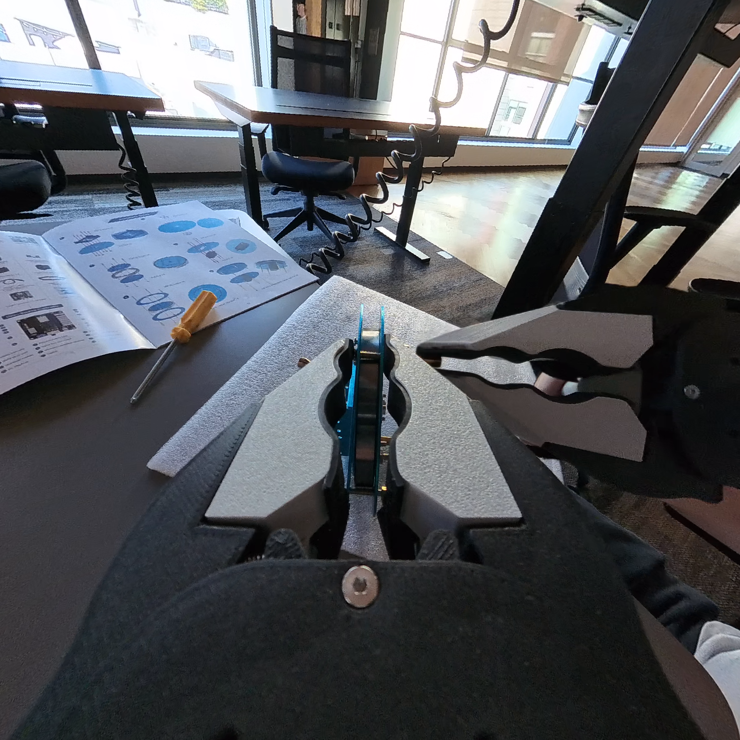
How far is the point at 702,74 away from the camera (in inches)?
174.91

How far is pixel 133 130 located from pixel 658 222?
10.926ft

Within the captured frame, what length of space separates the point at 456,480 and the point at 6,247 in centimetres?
52.3

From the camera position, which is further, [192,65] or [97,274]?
[192,65]

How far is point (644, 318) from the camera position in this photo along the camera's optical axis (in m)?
0.136

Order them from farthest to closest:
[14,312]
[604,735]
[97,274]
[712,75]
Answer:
[712,75]
[97,274]
[14,312]
[604,735]

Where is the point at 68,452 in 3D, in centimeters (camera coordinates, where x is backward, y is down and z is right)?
(-21.0, 5.6, -20.4)

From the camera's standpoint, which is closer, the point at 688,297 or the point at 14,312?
the point at 688,297

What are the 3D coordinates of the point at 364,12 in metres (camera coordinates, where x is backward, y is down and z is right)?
(-2.345, -2.700, -0.045)

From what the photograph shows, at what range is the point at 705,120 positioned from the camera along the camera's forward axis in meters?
4.788

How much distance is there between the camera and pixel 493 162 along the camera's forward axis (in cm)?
458.5

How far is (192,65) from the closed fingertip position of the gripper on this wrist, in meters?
3.599

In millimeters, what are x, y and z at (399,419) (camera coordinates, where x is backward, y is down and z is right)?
(-105, 17, 10)

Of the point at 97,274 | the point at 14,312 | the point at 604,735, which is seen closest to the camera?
the point at 604,735

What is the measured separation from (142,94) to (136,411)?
3.861ft

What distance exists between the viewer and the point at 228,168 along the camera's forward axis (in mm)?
2814

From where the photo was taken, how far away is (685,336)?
13.2 centimetres

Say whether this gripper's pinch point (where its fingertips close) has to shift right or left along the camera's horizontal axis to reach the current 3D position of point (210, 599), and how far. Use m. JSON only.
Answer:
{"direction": "left", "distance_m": 0.024}

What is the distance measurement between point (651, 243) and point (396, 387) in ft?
13.163

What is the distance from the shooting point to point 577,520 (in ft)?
0.207

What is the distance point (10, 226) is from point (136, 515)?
0.493 m

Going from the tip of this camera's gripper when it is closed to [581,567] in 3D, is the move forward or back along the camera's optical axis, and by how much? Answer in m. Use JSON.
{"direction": "back", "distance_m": 0.097}

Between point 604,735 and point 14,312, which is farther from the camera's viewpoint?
point 14,312

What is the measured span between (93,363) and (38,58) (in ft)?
10.905

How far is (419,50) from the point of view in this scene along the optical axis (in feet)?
10.884

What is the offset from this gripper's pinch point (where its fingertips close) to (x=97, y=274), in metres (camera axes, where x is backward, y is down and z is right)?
(-0.194, -0.092, -0.304)

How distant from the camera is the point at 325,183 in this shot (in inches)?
68.89
